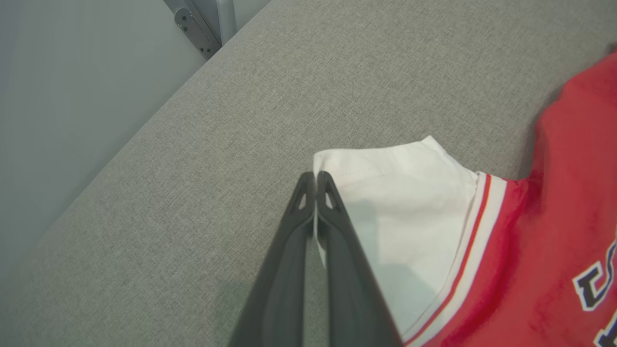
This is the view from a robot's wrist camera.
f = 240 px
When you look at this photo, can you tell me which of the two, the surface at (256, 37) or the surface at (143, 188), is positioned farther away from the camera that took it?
The surface at (256, 37)
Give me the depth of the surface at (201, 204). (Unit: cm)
19.9 centimetres
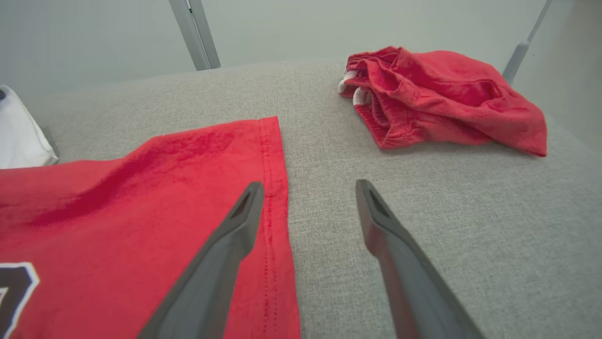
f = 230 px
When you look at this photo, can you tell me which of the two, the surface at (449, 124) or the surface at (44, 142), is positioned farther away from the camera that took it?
The surface at (44, 142)
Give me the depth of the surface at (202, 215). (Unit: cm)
16.0 centimetres
